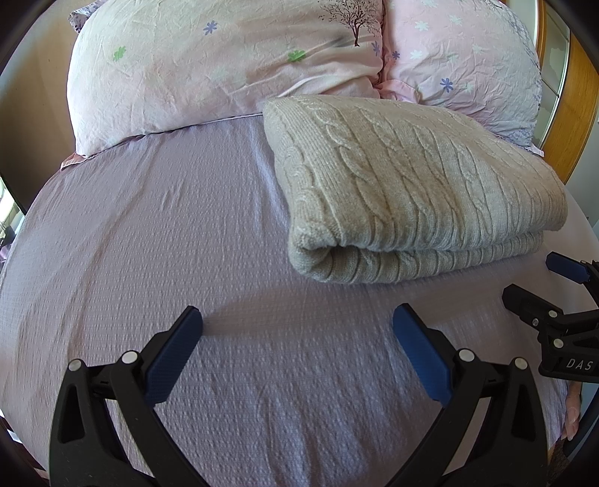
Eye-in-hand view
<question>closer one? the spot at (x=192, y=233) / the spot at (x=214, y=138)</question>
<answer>The spot at (x=192, y=233).</answer>
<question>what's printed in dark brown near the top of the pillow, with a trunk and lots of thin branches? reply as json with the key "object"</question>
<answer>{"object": "tree"}</answer>
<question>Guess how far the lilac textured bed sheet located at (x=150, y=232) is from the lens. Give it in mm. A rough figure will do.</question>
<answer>118 mm.</answer>
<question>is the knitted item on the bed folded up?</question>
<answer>yes, it's folded into a neat bundle.</answer>
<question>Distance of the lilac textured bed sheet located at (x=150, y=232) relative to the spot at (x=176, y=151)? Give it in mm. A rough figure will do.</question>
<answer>100 mm.</answer>
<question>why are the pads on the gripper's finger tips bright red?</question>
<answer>they're not red, they're dark blue</answer>
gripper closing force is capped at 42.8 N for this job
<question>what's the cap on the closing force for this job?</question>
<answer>the closing force is capped at 42.8 N.</answer>
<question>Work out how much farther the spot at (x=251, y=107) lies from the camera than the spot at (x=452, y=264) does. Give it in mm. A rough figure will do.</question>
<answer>115 mm.</answer>
